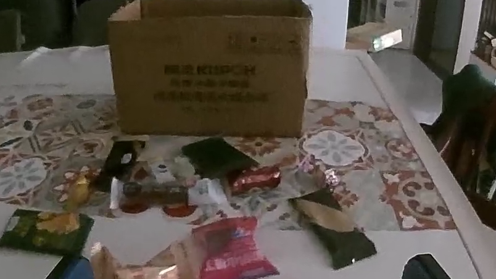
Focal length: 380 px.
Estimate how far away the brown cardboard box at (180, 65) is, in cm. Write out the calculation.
Actual size ≈ 22.8 cm
Edge pixels: (111, 65), (307, 66)
Apparent size = √((307 - 111)² + (66 - 65)²) = 196 px
Distance = focal length · actual size / apparent size = 380 · 22.8 / 196 = 44.2 cm
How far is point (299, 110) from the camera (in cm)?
44.8
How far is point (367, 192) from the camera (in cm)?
37.5
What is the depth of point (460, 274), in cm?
27.3
